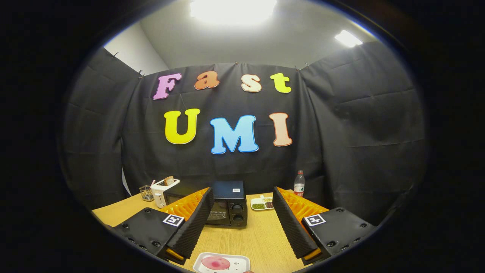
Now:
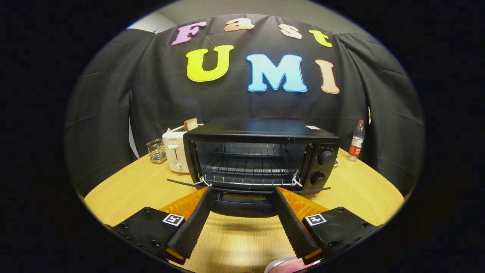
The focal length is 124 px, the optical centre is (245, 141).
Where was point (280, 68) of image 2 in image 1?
[236, 131]
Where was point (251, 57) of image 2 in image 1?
[214, 122]
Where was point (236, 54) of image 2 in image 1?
[203, 115]
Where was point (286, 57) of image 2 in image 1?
[242, 119]
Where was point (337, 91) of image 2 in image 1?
[289, 142]
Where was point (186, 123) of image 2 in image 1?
[165, 179]
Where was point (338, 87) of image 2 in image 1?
[290, 138]
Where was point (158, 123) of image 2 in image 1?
[145, 172]
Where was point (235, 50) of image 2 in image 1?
[202, 113]
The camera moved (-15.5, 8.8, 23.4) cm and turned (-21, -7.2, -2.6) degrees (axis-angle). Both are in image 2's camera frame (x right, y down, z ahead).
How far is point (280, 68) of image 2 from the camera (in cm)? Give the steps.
Same point in image 1: (236, 131)
Lens distortion: too large to triangulate
Depth: about 60.9 cm
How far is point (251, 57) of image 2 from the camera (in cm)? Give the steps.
Same point in image 1: (214, 122)
Lens distortion: too large to triangulate
Depth: about 59.3 cm
